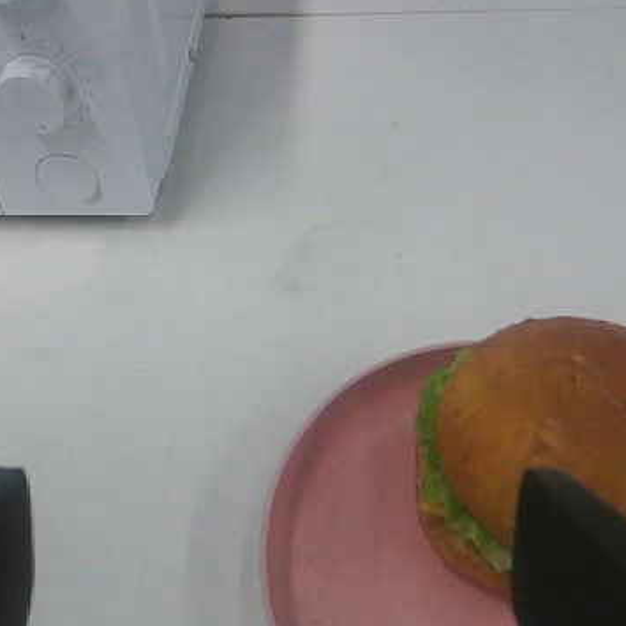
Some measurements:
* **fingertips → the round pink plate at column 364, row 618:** 270 millimetres
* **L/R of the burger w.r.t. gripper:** right
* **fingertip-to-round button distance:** 415 millimetres
